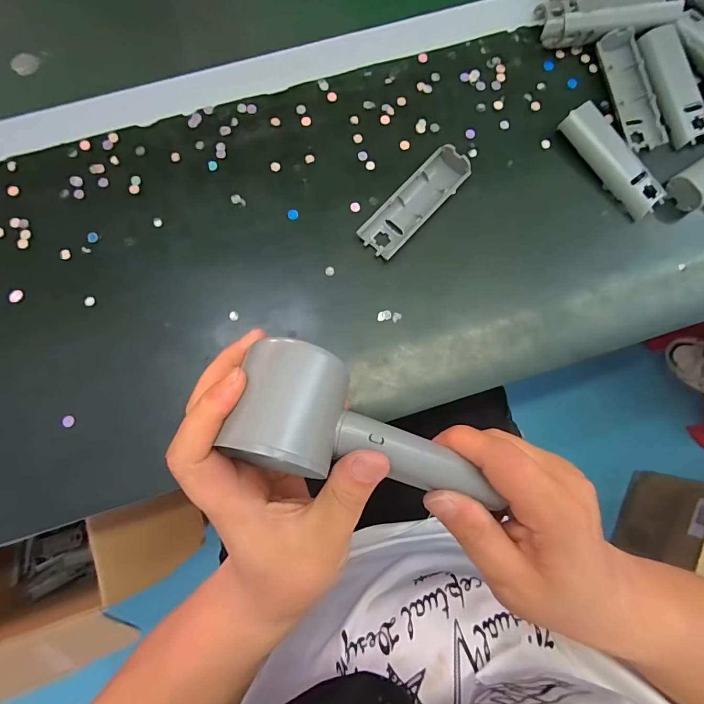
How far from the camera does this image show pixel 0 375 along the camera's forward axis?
431 mm

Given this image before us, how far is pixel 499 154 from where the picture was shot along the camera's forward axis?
1.119 ft

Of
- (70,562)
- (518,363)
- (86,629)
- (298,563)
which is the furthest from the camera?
(70,562)

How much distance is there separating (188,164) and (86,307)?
144 mm

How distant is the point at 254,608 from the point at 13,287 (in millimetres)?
304

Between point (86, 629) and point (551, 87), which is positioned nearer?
point (551, 87)

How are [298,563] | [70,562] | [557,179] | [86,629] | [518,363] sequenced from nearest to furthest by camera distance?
[298,563]
[518,363]
[557,179]
[86,629]
[70,562]

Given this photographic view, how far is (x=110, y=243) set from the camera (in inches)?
12.62

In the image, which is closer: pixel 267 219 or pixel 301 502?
pixel 301 502

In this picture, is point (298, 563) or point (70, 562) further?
point (70, 562)

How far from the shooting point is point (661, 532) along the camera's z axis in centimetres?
84.5

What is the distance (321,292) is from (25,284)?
0.770ft

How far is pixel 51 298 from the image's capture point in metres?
0.312

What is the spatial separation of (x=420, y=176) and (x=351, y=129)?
75 mm

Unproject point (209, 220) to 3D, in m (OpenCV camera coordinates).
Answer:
(-0.118, -0.109, 0.325)

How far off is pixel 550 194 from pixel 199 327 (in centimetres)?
31.2

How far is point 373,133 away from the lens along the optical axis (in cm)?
34.1

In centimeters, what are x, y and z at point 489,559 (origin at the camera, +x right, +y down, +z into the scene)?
(6.9, 10.4, 19.7)

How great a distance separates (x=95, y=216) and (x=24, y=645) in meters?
0.757

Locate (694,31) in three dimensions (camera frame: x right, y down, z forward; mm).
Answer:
(302, -283, 347)

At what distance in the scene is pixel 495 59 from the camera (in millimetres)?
355

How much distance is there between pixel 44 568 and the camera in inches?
33.21

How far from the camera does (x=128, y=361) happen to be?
30.1 centimetres
